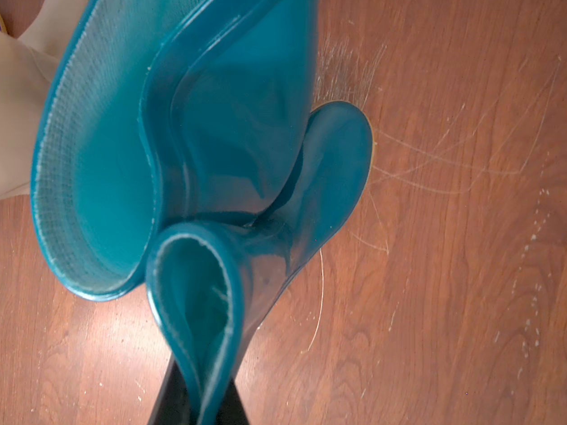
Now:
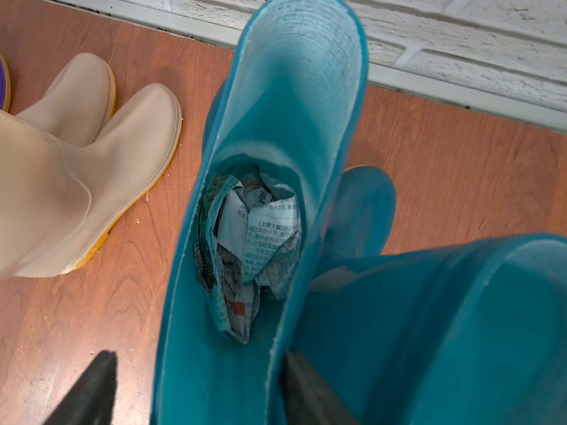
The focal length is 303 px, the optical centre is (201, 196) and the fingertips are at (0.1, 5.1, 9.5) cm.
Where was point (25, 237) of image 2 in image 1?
[14, 138]
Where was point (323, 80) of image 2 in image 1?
out of view
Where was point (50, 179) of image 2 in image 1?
[24, 79]
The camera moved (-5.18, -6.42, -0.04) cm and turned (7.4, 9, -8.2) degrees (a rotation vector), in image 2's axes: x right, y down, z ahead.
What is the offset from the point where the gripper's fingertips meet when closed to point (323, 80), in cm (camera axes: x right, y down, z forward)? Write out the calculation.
Same point in image 1: out of view, so can't triangulate
Depth by eye ~ 10.7 cm
Right of the camera ~ 4.3 cm
Down from the camera ~ -3.8 cm
Offset = (right, down, depth) - fingertips = (4.3, -3.8, 10.7) - (0.1, 5.1, 9.5) = (4.2, -8.9, 1.2) cm
Is that point where the fingertips would close? no
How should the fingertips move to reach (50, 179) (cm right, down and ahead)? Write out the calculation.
Same point in image 1: (24, 79)
Lens distortion: small
Without the rotation = (24, 79) rotated by (-7.4, -9, 8.2) degrees = (-18, 84)
Disparity in y = 84 - 179 = -95 px
Pixels from centre = 84 - 196 = -112 px
Depth = (focal length * move down - pixels from centre * move ahead) / disparity = (303 * (-6.42) - (-112) * (-0.04)) / (-95) = (-1945.26 - 4.48) / (-95) = -1949.74 / (-95) = 20.5 cm
Right of the camera = (x - centre x) * depth / focal length = (50 - 201) * 20.5 / 303 = -10.2 cm
Down from the camera = (y - centre y) * depth / focal length = (179 - 196) * 20.5 / 303 = -1.2 cm
Offset = (right, down, depth) - fingertips = (-10.2, -1.2, 20.5) - (0.1, 5.1, 9.5) = (-10.3, -6.3, 11.0) cm
Is that point where the fingertips would close? no
